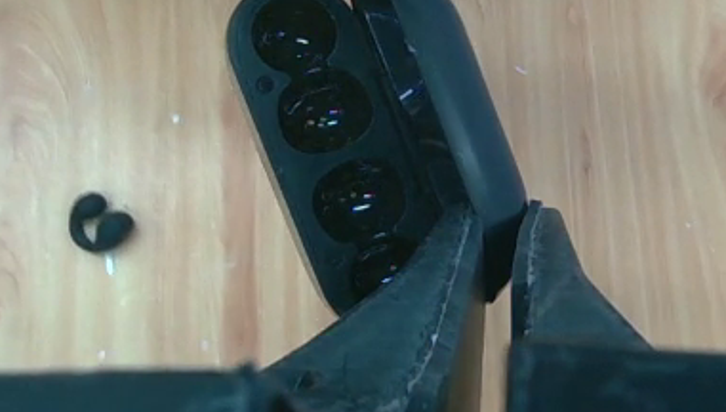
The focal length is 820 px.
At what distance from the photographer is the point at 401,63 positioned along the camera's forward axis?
0.135m

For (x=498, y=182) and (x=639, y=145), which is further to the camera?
(x=639, y=145)

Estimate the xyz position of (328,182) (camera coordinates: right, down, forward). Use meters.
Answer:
(-0.005, -0.004, 0.145)

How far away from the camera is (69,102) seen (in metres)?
0.395

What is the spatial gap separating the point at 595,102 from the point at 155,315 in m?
0.244

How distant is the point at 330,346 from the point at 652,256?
37.0 cm

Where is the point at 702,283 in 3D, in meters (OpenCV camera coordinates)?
(0.184, 0.043, 0.424)

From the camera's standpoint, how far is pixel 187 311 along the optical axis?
0.386 m

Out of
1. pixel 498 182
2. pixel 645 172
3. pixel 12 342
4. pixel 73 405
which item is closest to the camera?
pixel 73 405

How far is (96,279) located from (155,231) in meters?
0.030

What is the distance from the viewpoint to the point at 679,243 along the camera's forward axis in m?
0.427

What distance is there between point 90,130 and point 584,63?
249 mm

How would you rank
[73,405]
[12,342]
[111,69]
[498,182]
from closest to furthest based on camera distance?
[73,405], [498,182], [12,342], [111,69]

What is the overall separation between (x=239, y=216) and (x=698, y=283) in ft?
0.790

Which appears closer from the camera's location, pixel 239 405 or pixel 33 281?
pixel 239 405

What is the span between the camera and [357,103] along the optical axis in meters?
0.144

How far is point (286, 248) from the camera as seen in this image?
397 millimetres

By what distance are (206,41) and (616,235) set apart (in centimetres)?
22.9

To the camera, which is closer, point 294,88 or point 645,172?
point 294,88

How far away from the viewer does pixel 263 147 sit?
14.7 centimetres

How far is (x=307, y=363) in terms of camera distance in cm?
8.3

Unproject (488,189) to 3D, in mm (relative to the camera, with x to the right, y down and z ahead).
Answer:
(21, -3, 135)

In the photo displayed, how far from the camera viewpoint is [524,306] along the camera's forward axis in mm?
97
